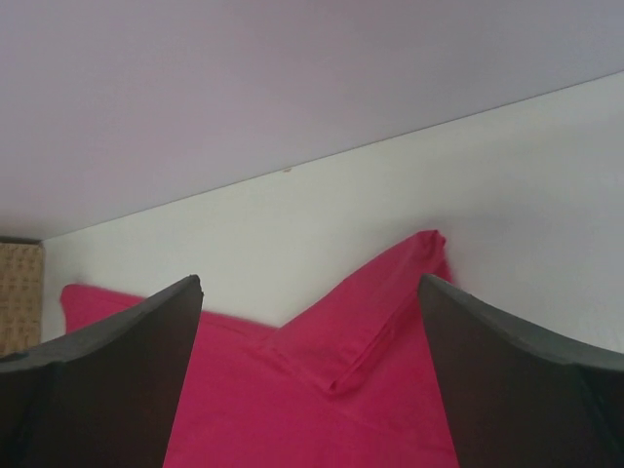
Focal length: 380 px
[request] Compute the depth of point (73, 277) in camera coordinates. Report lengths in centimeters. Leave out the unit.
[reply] 56.1
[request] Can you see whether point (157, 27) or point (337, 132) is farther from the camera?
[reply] point (337, 132)
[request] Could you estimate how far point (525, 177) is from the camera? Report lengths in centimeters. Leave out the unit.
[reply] 24.4
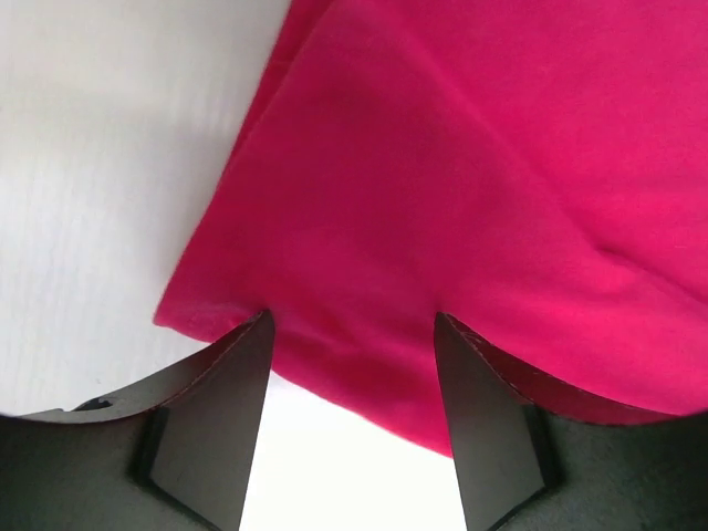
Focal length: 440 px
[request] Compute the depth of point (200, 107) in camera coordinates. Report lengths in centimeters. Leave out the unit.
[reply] 14.5
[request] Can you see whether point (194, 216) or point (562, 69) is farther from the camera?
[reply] point (194, 216)
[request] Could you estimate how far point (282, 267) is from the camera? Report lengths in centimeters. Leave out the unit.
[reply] 15.5
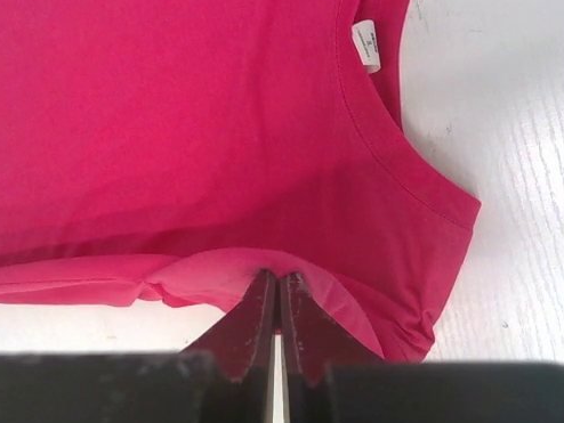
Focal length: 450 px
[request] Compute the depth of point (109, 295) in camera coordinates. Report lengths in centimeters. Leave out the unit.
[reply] 36.6
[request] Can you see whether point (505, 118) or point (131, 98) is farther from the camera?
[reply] point (131, 98)
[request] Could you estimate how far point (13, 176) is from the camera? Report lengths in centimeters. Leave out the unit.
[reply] 40.7
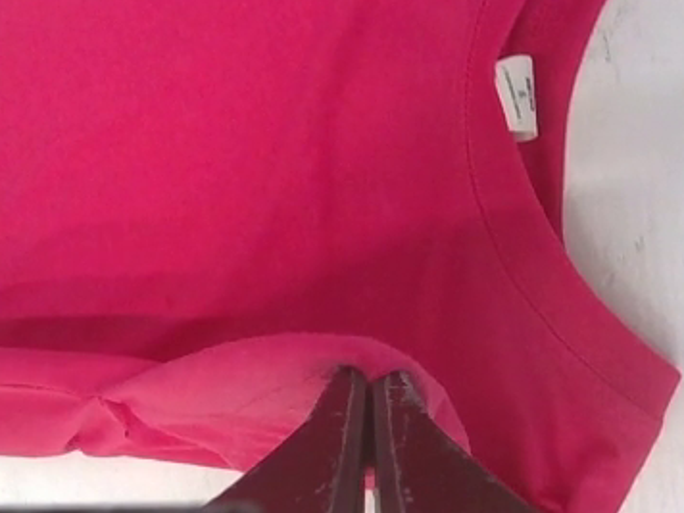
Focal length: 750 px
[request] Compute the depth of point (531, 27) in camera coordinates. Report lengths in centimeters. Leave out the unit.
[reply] 24.9
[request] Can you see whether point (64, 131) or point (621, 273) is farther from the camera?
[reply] point (64, 131)
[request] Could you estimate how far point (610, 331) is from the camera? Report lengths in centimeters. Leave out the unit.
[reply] 24.7
